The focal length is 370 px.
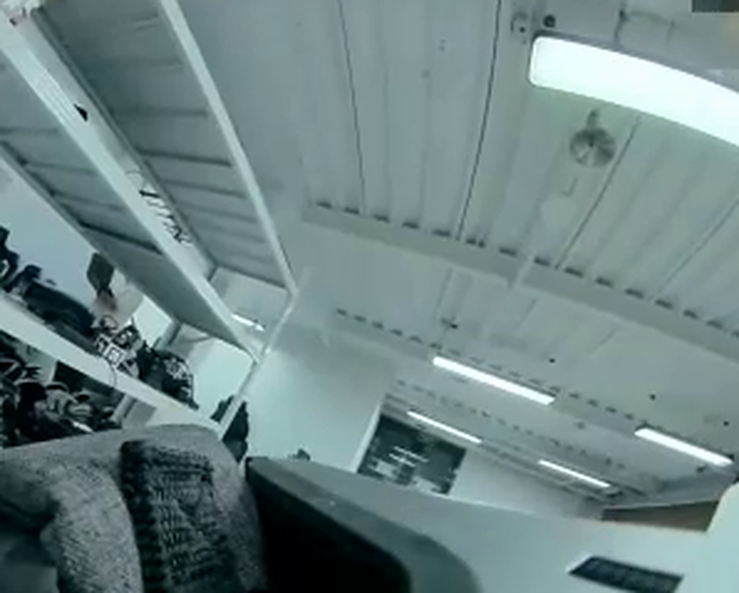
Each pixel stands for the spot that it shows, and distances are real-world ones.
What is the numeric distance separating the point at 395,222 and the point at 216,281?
1.461 m

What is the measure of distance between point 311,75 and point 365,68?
13.26 inches

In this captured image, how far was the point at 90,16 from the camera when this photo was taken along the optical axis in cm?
70.5

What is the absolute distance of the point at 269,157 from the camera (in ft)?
8.893

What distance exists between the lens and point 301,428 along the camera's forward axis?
5437 mm

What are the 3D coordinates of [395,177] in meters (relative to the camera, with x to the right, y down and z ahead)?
(0.199, -0.788, 2.542)

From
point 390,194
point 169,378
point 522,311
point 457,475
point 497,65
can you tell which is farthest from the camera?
point 457,475

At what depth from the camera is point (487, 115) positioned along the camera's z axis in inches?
76.19

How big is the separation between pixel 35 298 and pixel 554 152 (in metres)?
2.479

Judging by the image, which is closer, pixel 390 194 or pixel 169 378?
pixel 169 378

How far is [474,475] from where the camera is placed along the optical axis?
6521mm

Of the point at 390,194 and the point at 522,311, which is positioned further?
the point at 522,311

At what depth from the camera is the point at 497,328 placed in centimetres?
381.5

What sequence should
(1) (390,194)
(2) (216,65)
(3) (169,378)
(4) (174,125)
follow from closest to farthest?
(4) (174,125)
(3) (169,378)
(2) (216,65)
(1) (390,194)

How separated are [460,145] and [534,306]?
1.662 metres

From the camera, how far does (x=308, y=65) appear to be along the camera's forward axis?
6.263 ft

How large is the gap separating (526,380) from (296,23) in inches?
170.08

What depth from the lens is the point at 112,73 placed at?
91.0 centimetres

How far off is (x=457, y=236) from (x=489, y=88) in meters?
1.240

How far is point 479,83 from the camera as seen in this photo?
1782 mm

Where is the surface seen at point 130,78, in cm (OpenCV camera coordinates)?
(-71.0, -72.3, 91.4)

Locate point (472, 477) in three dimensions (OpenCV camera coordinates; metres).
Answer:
(1.902, 3.049, 6.499)

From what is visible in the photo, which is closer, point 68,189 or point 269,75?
point 68,189
